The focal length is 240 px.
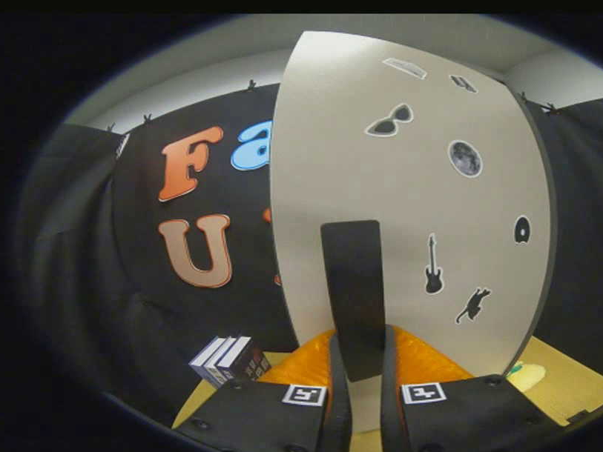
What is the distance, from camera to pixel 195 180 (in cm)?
85.3

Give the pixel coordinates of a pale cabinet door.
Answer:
[405, 195]

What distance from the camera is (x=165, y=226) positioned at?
0.88 m

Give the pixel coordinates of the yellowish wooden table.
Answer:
(575, 389)

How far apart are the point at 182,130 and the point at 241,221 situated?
57.6cm

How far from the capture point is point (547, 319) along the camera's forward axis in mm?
565

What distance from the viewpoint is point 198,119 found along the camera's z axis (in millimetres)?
879

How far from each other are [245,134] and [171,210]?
1.411ft

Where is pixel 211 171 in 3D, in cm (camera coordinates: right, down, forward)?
(-34.3, -23.1, 84.0)

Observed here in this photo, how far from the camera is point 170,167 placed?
2.909 feet

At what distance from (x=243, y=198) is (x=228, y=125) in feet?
1.15

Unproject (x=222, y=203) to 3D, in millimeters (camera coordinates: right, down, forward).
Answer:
(-282, -94, 825)

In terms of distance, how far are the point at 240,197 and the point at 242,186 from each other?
0.141ft

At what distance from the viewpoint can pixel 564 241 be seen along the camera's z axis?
0.56 m

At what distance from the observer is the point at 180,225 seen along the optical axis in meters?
0.86

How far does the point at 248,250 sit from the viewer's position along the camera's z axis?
0.80 m
